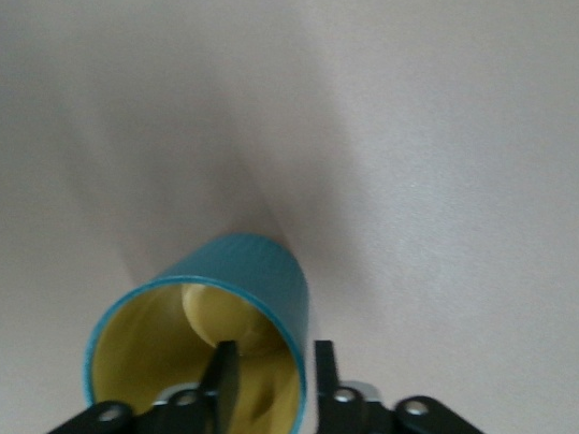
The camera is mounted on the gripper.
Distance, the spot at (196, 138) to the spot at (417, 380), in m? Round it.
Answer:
The distance is about 0.19 metres.
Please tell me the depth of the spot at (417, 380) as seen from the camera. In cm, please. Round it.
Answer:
Close to 24 centimetres.
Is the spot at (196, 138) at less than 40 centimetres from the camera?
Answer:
yep
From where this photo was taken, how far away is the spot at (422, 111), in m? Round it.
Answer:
I'd estimate 0.22 metres.
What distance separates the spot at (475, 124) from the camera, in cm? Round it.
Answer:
Roughly 22 centimetres.
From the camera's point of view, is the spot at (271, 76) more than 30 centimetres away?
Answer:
nope
